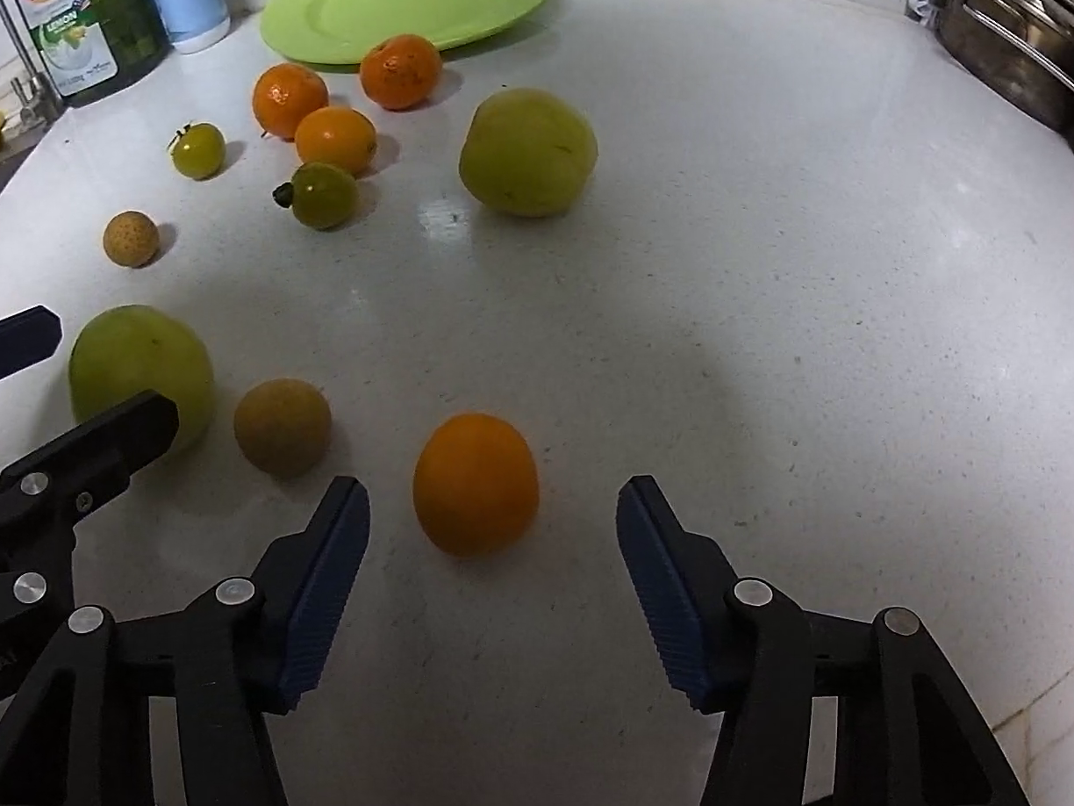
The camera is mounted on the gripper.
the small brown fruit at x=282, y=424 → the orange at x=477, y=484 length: 2.3 inches.
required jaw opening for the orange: 1.2 inches.
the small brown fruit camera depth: 5.5 inches.
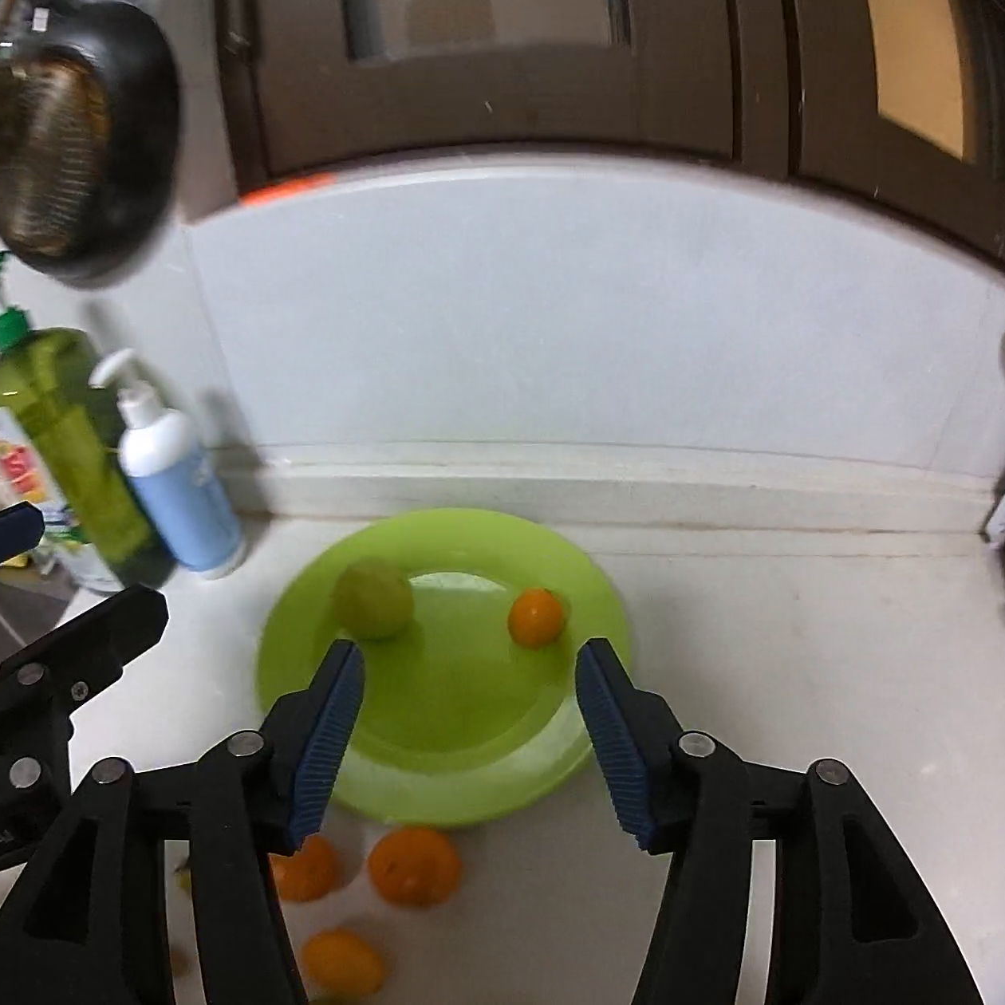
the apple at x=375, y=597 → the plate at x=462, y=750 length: 3.9 inches.
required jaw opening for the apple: 1.9 inches.
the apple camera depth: 10.7 inches.
